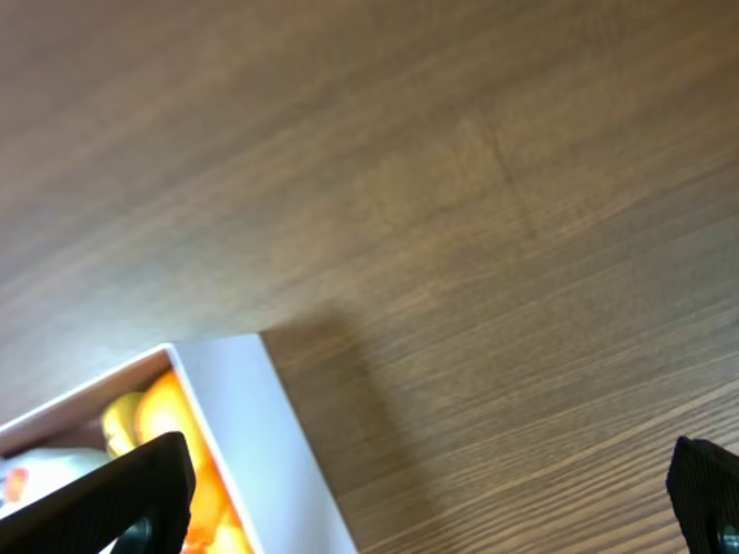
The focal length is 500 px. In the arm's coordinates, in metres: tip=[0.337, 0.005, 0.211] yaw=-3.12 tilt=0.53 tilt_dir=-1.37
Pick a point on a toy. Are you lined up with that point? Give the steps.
Toy: pixel (120, 413)
Going straight down, the gripper lands at: (481, 363)
Error right in the image ≈ -0.208 m
Error up in the image ≈ -0.030 m
Image right, in the arm's axes = (cos(yaw), sin(yaw)) = (cos(-3.12), sin(-3.12)) = (-1.000, -0.022)
Image up, in the arm's axes = (-sin(yaw), cos(yaw)) = (0.022, -1.000)
Move = error right * image right + error up * image up = -0.208 * (-1.000, -0.022) + (-0.030) * (0.022, -1.000) = (0.207, 0.035) m
Goal = tip + move = (0.337, 0.005) + (0.207, 0.035) = (0.544, 0.040) m
Distance to move = sqrt(0.207^2 + 0.035^2) = 0.210 m
Lined up (within 0.02 m)? 0.210 >= 0.02, so no
